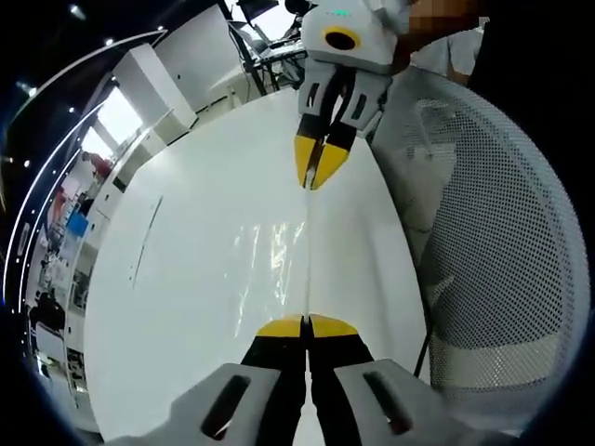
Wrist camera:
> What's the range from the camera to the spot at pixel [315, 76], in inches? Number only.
5.9
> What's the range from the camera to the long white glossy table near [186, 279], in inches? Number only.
11.7
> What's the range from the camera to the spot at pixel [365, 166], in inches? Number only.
12.0
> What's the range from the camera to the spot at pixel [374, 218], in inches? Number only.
9.9
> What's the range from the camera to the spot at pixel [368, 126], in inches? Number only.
6.2
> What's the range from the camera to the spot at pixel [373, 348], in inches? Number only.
6.7
